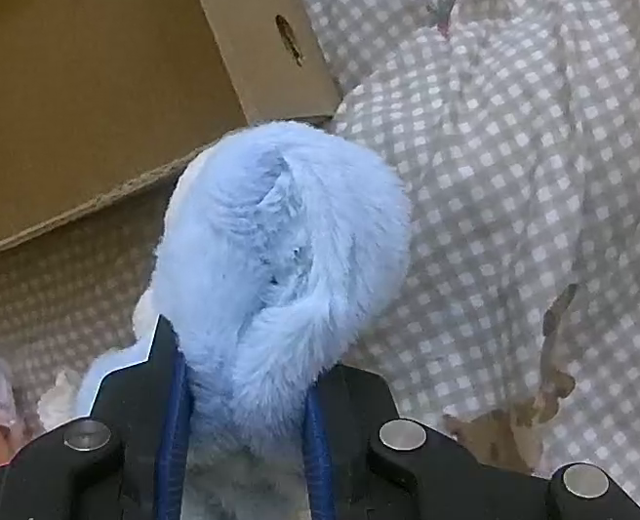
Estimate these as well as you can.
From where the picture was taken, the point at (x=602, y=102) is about sixteen centimetres away.
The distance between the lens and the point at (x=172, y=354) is ten centimetres.
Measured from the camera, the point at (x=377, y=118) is twenty centimetres away.
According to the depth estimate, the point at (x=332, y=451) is eight centimetres from the camera.
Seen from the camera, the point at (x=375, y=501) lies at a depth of eight centimetres.
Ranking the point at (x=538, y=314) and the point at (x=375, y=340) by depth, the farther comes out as the point at (x=375, y=340).
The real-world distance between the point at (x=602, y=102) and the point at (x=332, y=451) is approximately fourteen centimetres.
